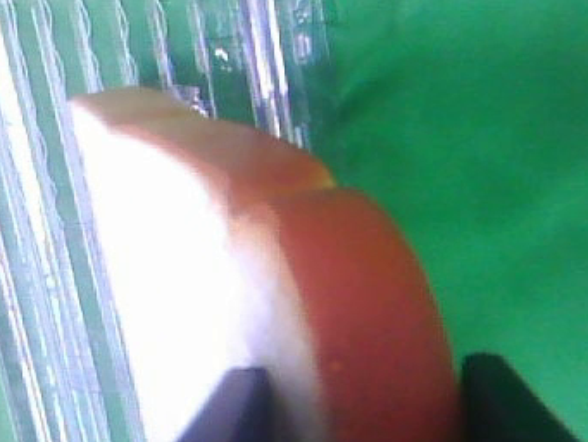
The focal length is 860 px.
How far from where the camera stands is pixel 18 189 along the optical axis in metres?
0.25

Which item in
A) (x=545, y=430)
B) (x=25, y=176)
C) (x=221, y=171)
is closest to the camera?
(x=545, y=430)

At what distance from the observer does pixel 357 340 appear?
0.10 metres

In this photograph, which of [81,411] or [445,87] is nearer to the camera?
[445,87]

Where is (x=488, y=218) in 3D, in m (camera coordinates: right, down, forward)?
(0.047, -0.001, 0.203)

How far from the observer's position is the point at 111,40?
0.23 m

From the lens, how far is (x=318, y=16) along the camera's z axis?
20.4 cm

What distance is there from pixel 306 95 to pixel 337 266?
0.11m

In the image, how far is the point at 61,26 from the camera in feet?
0.76

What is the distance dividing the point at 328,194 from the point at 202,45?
11.4cm

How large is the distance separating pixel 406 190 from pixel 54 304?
112 millimetres

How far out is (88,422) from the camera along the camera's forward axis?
0.867ft

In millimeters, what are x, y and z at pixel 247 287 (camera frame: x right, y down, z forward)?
(-6, 9, 113)

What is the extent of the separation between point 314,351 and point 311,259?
0.01 metres

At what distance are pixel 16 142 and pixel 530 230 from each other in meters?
0.14

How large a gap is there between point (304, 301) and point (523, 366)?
126 millimetres

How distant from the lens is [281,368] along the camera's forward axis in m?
0.11

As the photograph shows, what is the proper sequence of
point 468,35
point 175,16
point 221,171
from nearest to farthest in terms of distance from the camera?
1. point 221,171
2. point 468,35
3. point 175,16

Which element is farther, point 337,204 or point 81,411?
point 81,411

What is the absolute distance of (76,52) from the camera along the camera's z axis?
0.759 ft

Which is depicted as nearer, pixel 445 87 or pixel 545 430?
pixel 545 430

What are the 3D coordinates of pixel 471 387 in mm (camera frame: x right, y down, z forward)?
(22, 21, 107)

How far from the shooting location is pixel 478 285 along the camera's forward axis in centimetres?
20.9
